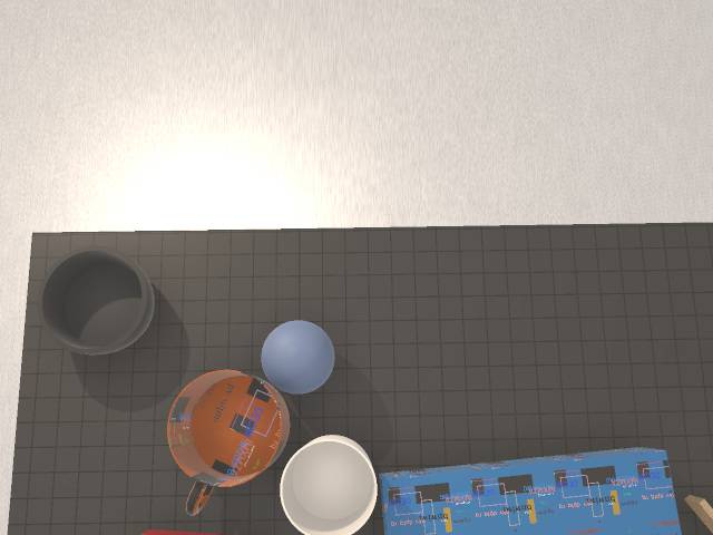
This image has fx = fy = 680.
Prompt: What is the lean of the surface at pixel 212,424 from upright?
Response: 90 degrees

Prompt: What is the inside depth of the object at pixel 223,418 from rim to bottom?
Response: 7.6 cm

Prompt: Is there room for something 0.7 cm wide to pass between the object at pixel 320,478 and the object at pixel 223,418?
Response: yes

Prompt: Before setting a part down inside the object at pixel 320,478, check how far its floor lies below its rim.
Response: 8.8 cm

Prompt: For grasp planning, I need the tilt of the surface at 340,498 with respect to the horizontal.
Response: 0 degrees

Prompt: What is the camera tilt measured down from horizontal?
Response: 78 degrees

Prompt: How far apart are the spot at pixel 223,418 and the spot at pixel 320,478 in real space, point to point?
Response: 10.6 cm

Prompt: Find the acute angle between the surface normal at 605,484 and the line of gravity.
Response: 0 degrees

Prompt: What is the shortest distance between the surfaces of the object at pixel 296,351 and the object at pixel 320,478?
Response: 4.1 cm

